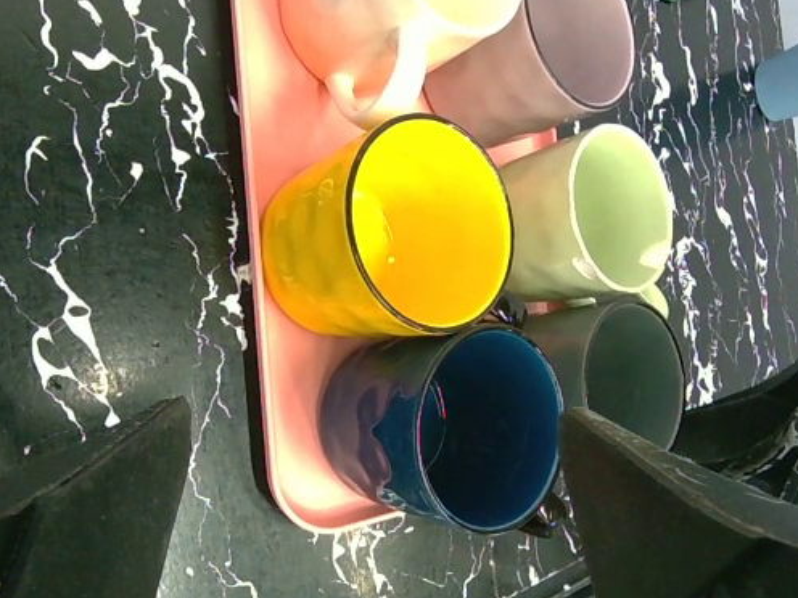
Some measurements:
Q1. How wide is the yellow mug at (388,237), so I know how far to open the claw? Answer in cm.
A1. Looks like 11.0 cm.

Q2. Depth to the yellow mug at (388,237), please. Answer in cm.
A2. Looks like 32.7 cm.

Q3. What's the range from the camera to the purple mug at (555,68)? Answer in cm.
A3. The depth is 30.3 cm.

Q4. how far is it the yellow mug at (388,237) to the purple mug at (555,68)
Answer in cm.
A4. Roughly 11.6 cm.

